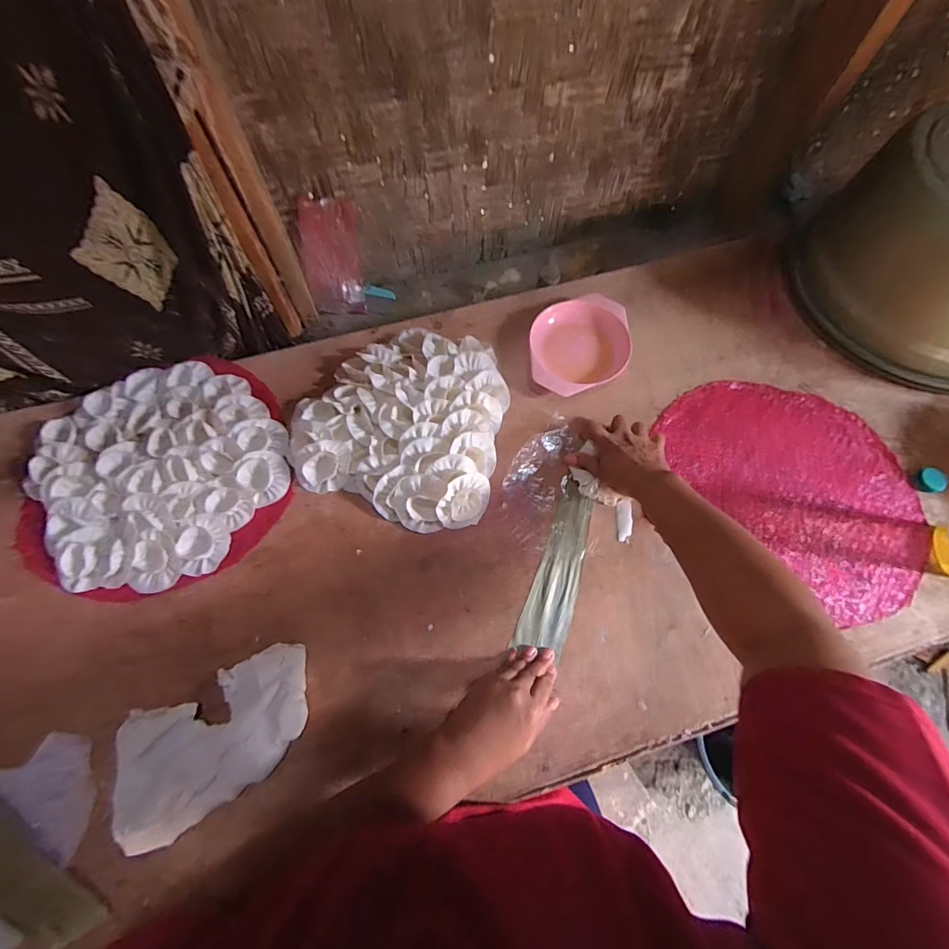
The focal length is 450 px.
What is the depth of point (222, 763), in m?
0.421
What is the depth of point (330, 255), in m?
0.735
